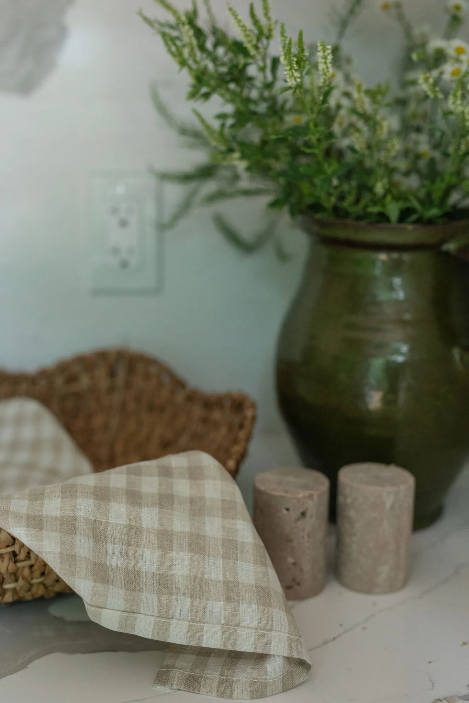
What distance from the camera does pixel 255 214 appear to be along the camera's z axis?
929 mm

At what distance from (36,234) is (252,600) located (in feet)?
1.90

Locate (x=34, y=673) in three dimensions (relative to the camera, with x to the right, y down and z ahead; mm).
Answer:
(-152, 246, 525)

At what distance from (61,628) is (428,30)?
747mm

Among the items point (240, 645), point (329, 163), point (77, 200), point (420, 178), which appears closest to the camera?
point (240, 645)

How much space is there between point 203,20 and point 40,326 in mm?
440

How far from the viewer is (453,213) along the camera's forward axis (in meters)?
0.70

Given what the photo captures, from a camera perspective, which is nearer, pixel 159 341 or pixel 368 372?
pixel 368 372

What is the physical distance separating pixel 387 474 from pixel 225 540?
0.19m

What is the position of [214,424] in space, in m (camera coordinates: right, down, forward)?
(-0.02, 0.09, 0.84)

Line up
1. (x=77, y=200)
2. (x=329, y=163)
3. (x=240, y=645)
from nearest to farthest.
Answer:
1. (x=240, y=645)
2. (x=329, y=163)
3. (x=77, y=200)

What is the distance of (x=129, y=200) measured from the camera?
0.89 metres

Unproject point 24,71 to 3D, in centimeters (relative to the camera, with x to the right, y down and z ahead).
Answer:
(-26, -34, 84)

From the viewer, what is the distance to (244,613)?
1.64 feet

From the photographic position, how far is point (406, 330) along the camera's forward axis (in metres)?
0.68

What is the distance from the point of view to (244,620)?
0.50 metres

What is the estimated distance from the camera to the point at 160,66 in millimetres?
862

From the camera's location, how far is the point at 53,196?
0.88m

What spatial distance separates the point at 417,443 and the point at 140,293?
0.43m

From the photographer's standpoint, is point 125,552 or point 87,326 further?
point 87,326

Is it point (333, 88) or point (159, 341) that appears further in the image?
point (159, 341)

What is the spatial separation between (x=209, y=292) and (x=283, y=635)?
54 centimetres

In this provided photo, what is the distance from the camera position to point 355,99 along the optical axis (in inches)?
25.0
